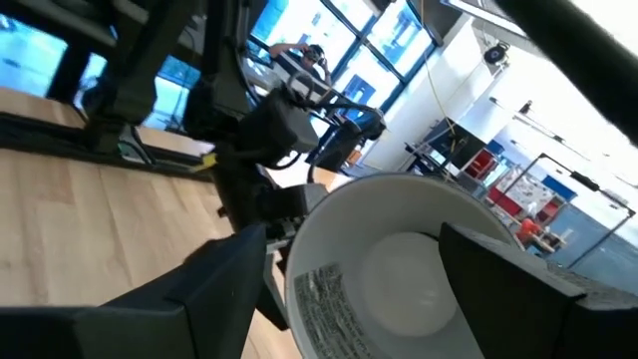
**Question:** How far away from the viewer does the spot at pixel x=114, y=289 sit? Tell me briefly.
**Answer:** The estimated depth of the spot at pixel x=114, y=289 from the camera is 15.9 in.

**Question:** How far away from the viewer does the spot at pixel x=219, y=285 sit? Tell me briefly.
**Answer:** The estimated depth of the spot at pixel x=219, y=285 from the camera is 2.8 in.

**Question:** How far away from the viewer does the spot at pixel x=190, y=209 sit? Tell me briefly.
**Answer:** The estimated depth of the spot at pixel x=190, y=209 from the camera is 24.9 in.

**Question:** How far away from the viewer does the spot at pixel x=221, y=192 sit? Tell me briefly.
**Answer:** The estimated depth of the spot at pixel x=221, y=192 from the camera is 13.9 in.

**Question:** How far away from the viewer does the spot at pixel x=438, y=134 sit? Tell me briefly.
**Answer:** The estimated depth of the spot at pixel x=438, y=134 from the camera is 139.0 in.

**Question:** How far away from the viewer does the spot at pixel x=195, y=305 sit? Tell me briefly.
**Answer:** The estimated depth of the spot at pixel x=195, y=305 from the camera is 2.4 in.

